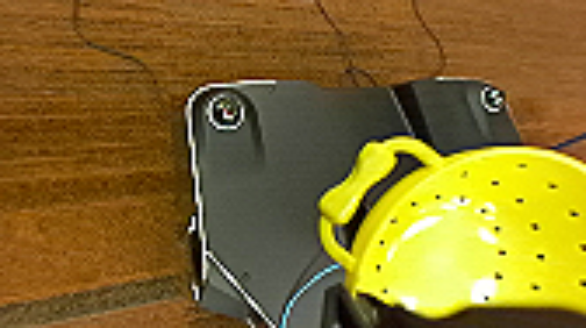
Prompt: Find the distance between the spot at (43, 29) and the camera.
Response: Around 68 centimetres.

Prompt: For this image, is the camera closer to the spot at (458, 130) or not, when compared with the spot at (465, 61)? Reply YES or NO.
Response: YES.

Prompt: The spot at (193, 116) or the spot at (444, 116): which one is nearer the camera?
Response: The spot at (193, 116).

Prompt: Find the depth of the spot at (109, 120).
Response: Around 62 centimetres.

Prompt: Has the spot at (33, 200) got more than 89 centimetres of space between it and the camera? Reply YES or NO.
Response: NO.

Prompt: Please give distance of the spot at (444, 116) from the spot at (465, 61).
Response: Around 42 centimetres.

